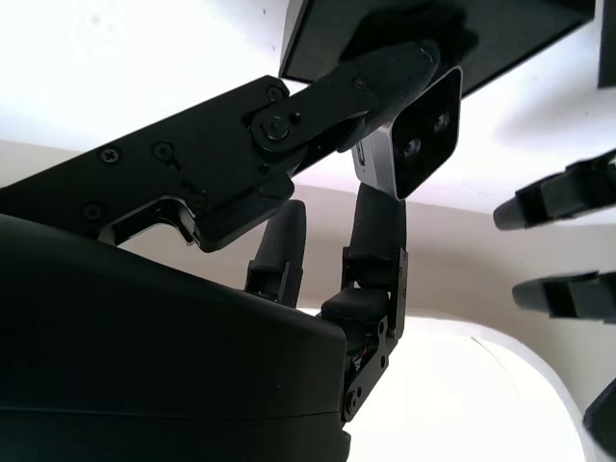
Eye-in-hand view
### What distance is there between the point at column 508, row 274 and the box seen at column 452, row 33? Use cm.
~110.9 cm.

### quick q: the point at column 461, row 394 under 70 cm from the cam? Answer yes or no.
No.

### If I'm looking through this camera, how far away is the box seen at column 452, row 33? Use cm.
~12.8 cm.

### What's the range from the camera to the point at column 528, row 123? Use cm.
~29.2 cm.

